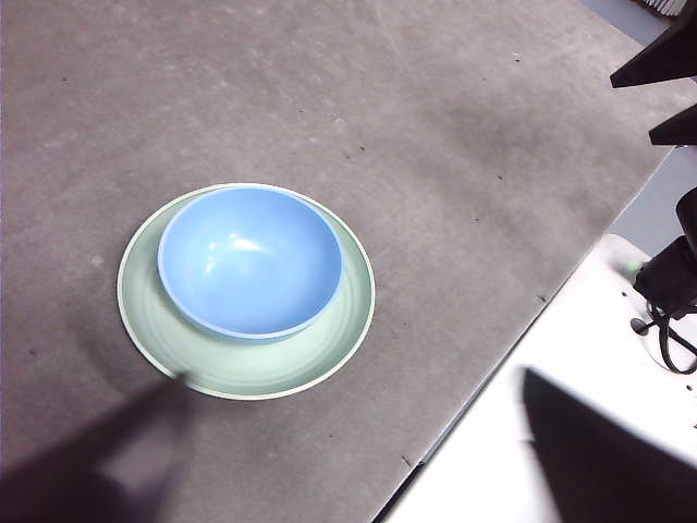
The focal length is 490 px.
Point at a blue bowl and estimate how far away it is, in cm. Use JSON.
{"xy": [251, 260], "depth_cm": 42.5}
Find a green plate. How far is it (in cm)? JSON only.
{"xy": [225, 367], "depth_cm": 36.8}
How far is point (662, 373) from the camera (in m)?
0.475
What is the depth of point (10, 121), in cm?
45.6
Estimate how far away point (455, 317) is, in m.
0.457
